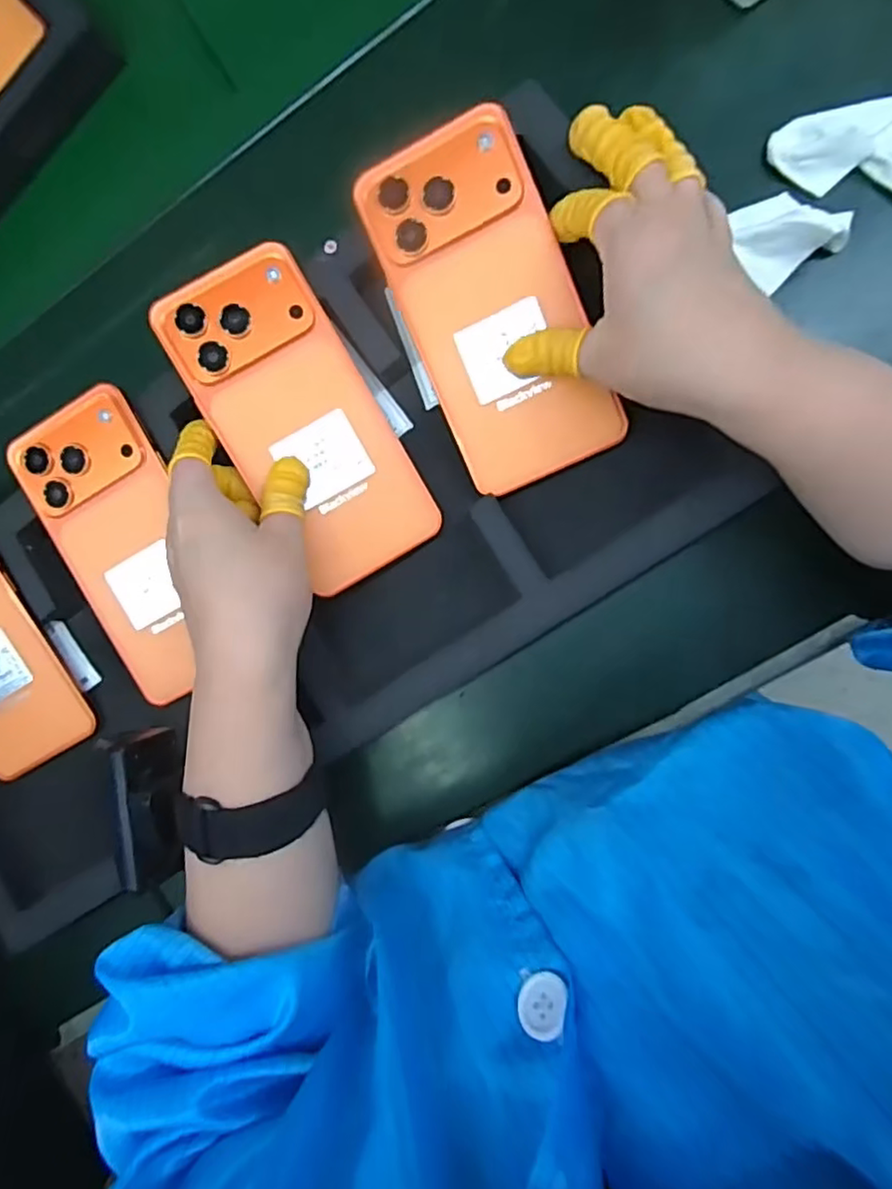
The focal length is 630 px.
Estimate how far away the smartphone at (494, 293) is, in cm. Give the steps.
Edge pixels: (421, 139), (559, 471)
Real size across the line of sight ≈ 16.9 cm
Size in pixels = √((559 - 421)² + (471 - 139)²) = 360 px
Distance from the camera = focal length × real size / size in pixels = 630 × 16.9 / 360 = 29.6 cm
